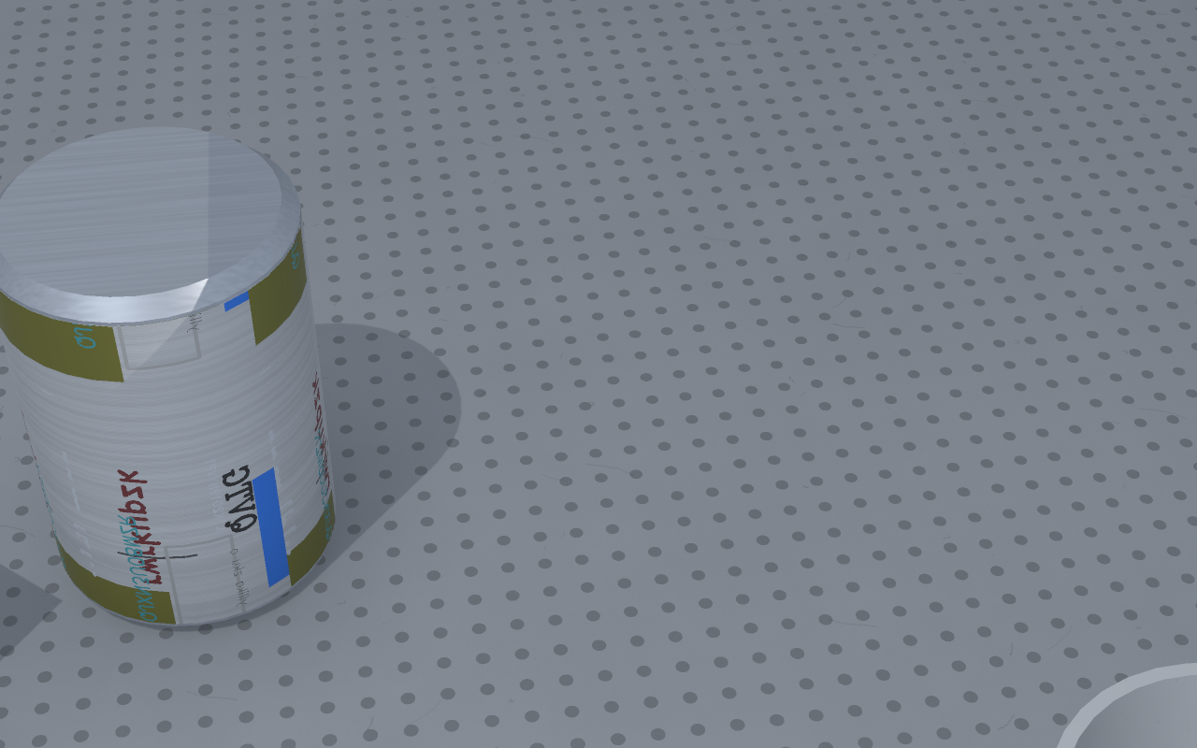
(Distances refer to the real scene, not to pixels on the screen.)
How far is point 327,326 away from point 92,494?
0.14 metres

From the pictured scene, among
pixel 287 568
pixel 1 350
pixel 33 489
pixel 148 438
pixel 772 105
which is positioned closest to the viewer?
pixel 148 438

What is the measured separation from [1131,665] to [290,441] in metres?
0.22

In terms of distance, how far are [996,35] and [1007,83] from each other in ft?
0.11

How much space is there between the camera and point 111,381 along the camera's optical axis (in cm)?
41.6

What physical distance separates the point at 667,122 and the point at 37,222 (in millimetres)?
280

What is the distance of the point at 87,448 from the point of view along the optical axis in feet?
1.42

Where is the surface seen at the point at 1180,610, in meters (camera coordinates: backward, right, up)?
(-0.487, 0.154, -0.062)

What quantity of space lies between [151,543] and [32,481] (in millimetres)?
82

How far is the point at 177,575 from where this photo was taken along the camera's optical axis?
1.510ft

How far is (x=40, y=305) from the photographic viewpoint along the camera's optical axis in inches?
16.05

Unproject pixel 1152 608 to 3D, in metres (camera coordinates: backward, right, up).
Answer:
(-0.487, 0.146, -0.062)

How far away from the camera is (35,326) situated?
0.41 metres

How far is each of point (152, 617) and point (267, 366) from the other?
83 mm

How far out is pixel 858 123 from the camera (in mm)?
654

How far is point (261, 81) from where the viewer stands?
0.67 m

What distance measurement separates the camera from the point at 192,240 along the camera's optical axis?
0.42 m

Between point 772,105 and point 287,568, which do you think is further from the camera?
point 772,105

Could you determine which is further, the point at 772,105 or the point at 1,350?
the point at 772,105

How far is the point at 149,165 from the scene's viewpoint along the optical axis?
44.2 cm

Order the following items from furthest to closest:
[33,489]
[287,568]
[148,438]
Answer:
1. [33,489]
2. [287,568]
3. [148,438]

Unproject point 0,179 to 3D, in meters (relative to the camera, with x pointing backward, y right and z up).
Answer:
(-0.622, -0.202, 0.066)
